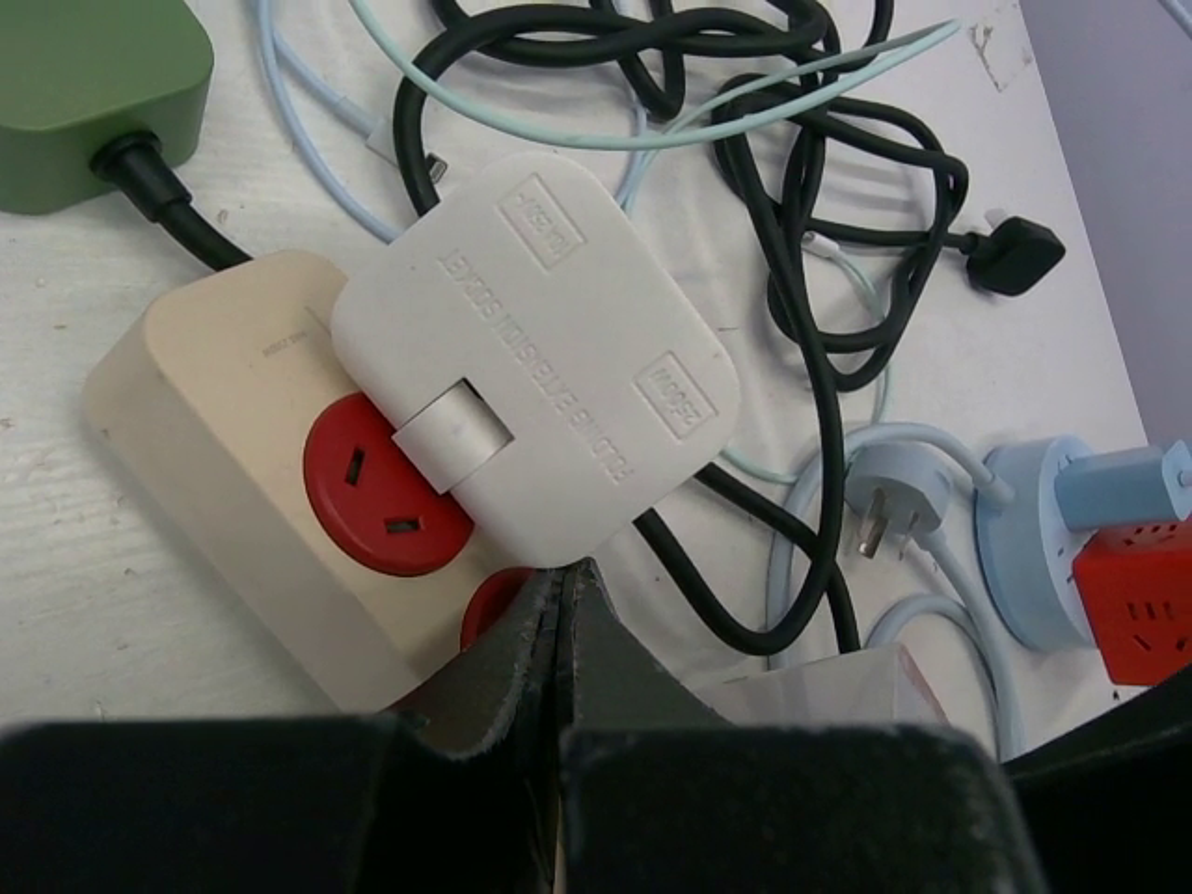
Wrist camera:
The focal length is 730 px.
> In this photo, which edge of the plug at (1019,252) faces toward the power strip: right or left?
left
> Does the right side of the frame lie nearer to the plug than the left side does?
yes
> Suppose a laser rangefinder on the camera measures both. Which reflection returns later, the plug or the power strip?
the plug
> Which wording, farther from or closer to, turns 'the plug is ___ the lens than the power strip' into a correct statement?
farther from
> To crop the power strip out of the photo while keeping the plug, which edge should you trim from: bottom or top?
bottom
